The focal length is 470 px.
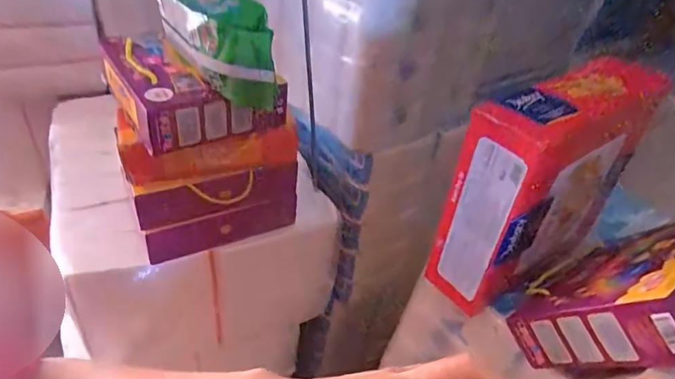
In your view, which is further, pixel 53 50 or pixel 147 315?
pixel 53 50

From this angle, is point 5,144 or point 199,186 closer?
point 199,186

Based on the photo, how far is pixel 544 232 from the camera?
0.590m

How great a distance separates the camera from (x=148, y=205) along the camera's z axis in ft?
2.134

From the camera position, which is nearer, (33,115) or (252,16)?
(252,16)

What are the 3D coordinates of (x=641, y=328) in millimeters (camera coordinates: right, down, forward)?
(278, 128, 451)

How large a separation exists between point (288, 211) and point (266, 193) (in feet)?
0.272

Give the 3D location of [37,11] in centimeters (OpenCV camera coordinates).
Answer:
(-50.8, -30.2, 76.7)

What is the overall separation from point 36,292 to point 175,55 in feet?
2.983

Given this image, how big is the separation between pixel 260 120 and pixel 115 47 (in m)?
0.233

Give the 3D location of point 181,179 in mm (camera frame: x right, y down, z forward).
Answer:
(-213, -14, 629)

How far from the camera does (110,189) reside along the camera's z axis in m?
0.850

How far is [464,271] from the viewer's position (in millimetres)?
602

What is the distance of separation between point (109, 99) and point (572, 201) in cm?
87.9

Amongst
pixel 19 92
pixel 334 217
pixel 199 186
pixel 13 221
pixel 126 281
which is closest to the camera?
pixel 199 186

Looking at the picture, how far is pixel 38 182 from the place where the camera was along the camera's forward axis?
1.073 metres

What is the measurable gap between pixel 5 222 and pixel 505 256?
1.148 meters

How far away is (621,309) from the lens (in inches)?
18.34

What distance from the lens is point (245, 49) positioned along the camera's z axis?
1.640 ft

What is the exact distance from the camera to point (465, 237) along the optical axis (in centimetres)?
58.7

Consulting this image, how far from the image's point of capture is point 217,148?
589 millimetres

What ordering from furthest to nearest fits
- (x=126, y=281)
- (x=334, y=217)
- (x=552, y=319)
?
(x=334, y=217) → (x=126, y=281) → (x=552, y=319)

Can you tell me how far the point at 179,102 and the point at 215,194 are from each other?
16.3 cm
